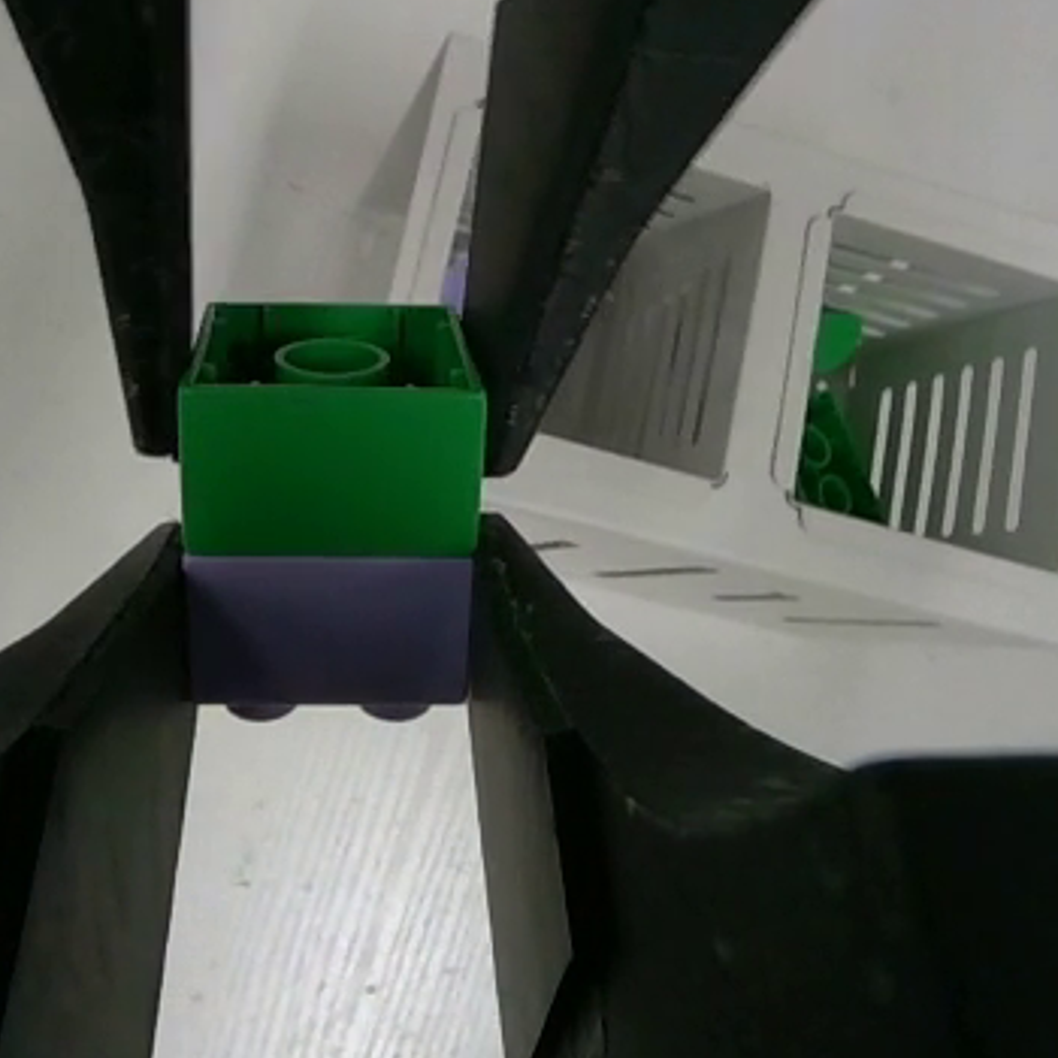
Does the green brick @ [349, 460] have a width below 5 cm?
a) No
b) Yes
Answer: b) Yes
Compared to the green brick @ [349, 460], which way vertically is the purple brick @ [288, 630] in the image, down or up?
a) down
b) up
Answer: a) down
